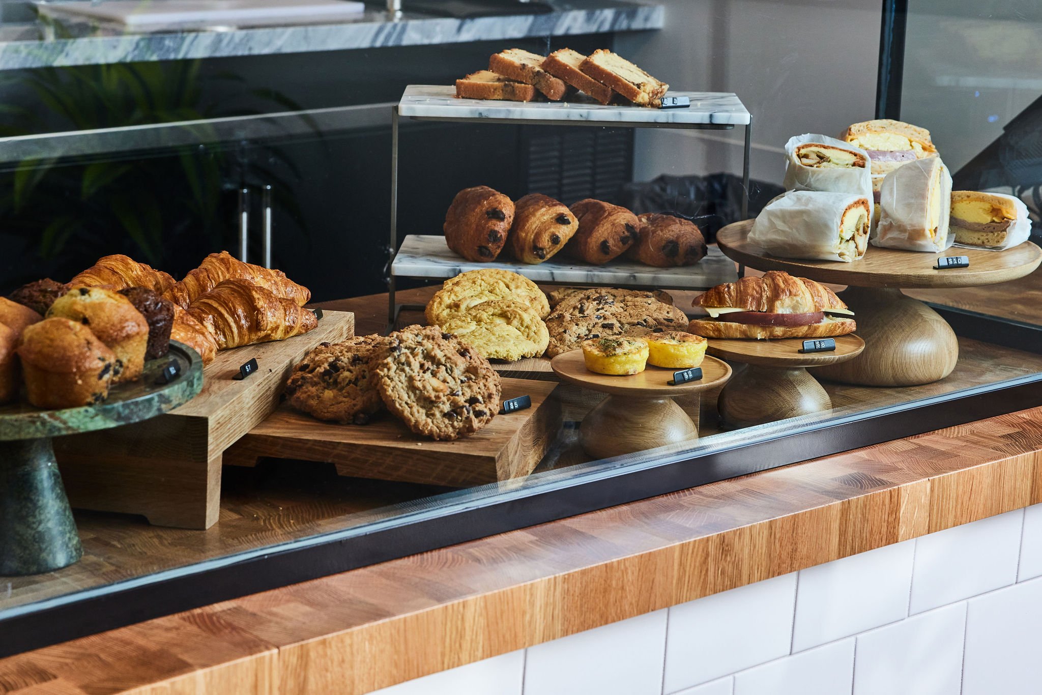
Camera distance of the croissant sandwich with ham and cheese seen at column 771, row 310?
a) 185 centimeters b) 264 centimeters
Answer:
a
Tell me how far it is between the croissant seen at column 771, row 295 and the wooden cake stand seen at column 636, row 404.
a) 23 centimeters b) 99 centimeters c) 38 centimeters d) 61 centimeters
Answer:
a
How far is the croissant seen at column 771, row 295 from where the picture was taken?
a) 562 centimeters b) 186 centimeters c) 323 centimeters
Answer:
b
